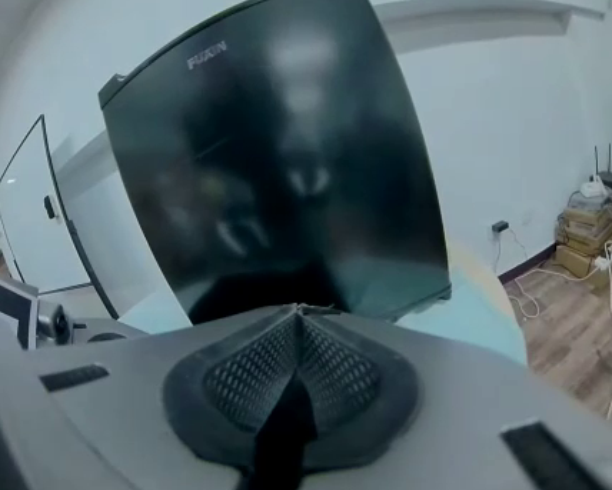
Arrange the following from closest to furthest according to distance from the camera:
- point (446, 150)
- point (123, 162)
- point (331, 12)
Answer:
point (331, 12)
point (123, 162)
point (446, 150)

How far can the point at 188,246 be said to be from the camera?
27.3 cm

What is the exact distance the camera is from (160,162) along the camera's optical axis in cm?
22.5

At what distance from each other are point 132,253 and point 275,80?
4.333 ft

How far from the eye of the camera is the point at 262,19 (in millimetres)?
150

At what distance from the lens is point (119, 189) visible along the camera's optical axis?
0.900 m

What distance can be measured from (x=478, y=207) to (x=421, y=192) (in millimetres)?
924

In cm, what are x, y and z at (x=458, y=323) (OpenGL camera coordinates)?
(20.1, -11.2, -25.7)

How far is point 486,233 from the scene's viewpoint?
905 millimetres

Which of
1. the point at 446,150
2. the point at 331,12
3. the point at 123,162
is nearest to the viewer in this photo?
the point at 331,12

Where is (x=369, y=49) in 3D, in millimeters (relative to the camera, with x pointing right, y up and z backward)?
(72, 204, -165)

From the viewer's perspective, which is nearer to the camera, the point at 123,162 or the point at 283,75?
the point at 283,75

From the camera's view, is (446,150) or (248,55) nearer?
(248,55)

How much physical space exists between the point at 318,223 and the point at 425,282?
0.169 m

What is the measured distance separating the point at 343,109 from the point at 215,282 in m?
0.276

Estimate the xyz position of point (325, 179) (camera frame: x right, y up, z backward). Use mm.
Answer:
(22, 71, -225)

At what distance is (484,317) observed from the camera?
244mm

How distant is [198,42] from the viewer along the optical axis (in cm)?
15.9

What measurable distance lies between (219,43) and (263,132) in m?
0.120

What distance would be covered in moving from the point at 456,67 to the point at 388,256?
0.990 meters

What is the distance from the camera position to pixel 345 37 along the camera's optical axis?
0.160 m

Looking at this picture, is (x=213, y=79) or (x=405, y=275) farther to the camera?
(x=405, y=275)

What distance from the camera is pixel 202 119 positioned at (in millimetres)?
200
